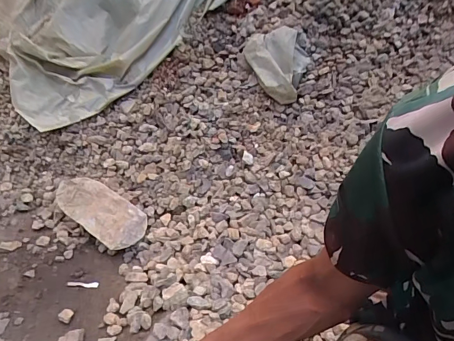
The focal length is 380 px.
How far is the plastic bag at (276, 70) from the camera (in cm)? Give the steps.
Edge pixels: (283, 25), (283, 104)
True size ≈ 23.3 cm
Size in pixels = 104 − 25 = 79 px
Distance from the camera = focal length × true size ÷ size in pixels = 380 × 23.3 ÷ 79 = 112.1 cm
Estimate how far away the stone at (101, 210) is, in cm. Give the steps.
Edge pixels: (62, 180), (139, 240)
True size ≈ 25.2 cm
Size in pixels = √((139 − 62)² + (240 − 180)²) = 98 px
Distance from the camera = focal length × true size ÷ size in pixels = 380 × 25.2 ÷ 98 = 97.7 cm
